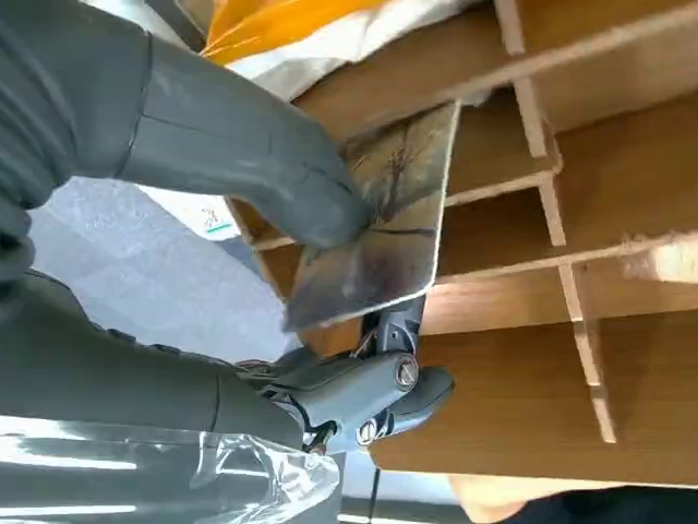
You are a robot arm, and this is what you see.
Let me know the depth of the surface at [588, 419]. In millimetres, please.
205 millimetres.

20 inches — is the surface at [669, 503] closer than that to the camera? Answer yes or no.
No.

